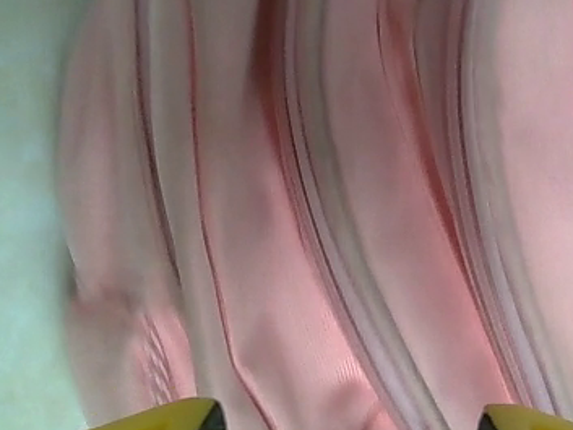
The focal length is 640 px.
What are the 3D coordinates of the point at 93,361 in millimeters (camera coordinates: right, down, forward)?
(-55, 42, 190)

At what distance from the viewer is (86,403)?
0.195 metres

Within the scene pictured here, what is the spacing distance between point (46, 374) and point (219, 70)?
0.368ft

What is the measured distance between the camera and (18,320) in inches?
7.18

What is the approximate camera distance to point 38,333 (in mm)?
185

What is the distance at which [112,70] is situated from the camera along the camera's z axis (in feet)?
0.555

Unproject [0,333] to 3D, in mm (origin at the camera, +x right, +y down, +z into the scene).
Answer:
(-77, 32, 181)

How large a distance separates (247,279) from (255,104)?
3.5cm

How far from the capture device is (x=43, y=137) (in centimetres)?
17.6

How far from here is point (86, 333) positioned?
7.41 inches

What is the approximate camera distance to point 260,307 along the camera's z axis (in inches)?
5.16

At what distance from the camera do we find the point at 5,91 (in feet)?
0.555

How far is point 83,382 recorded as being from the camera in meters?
0.193

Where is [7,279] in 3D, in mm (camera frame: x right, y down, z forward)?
(-74, 17, 179)
